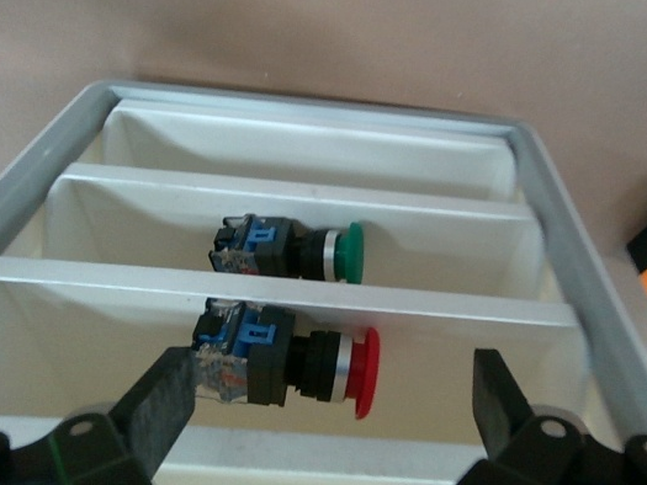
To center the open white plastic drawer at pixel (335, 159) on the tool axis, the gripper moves 0.01 m to the left and 0.07 m up.
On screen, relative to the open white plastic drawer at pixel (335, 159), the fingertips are lower.
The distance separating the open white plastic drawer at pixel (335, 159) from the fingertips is 0.17 m.
